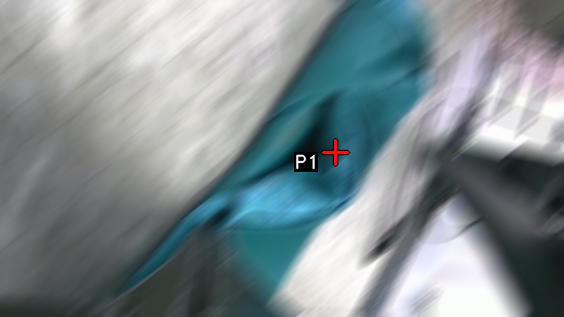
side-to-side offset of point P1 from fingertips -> 50 millimetres to the right
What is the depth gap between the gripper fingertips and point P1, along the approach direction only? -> 39 millimetres
